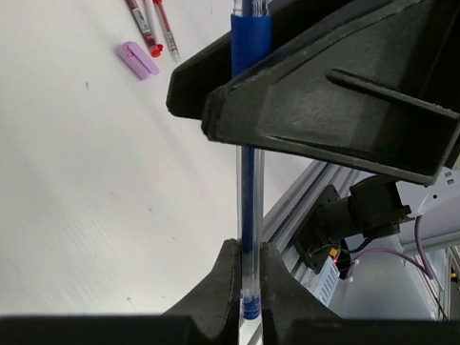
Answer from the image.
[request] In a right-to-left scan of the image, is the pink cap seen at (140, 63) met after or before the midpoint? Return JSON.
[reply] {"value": "after"}
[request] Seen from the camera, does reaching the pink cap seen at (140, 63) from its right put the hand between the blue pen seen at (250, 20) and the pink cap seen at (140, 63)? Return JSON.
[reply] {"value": "yes"}
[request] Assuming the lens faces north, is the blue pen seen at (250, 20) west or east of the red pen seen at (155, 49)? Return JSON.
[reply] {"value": "east"}
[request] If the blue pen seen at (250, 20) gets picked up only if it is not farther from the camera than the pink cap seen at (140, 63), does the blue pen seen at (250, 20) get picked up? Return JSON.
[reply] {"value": "yes"}
